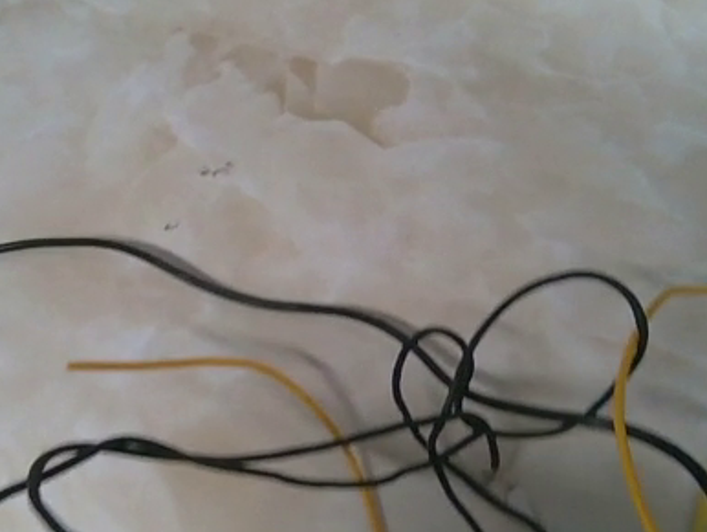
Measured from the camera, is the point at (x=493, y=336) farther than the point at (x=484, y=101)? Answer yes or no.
no
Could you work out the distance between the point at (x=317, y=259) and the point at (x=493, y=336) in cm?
about 5.2 cm
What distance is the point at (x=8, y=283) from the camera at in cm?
about 21.0 cm
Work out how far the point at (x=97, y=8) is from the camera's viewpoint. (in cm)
about 25.3 cm
